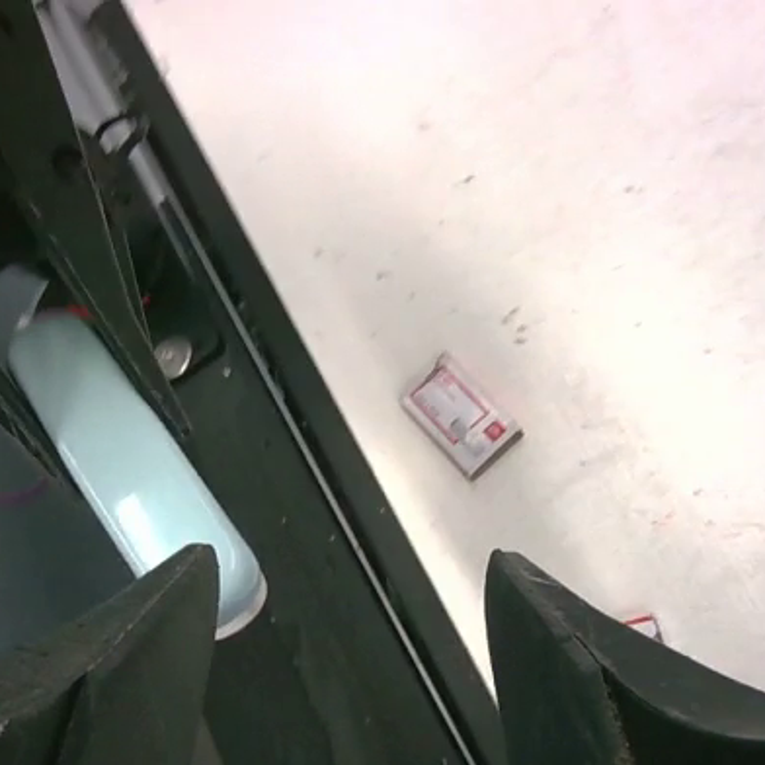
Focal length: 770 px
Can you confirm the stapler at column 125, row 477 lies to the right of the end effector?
No
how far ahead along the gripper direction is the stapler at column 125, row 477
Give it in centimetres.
4.7 centimetres
